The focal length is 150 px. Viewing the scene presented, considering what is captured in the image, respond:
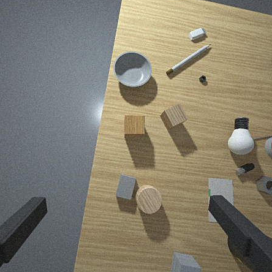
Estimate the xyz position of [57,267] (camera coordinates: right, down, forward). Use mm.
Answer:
(-421, 711, 792)

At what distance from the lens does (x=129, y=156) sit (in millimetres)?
306

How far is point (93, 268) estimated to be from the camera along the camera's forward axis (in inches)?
10.38

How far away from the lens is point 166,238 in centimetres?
28.4

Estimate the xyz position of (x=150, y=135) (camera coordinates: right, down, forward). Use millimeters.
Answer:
(31, 0, 318)

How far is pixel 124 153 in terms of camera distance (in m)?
0.306

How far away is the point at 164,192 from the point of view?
0.983 feet

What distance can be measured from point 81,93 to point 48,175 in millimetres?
547

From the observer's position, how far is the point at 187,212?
0.297 meters

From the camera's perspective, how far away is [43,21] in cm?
104.7

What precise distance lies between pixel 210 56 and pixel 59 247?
1101 mm

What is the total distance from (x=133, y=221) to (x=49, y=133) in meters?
0.841

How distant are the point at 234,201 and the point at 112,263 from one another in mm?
270

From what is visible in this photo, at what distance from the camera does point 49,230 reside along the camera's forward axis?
0.820 metres
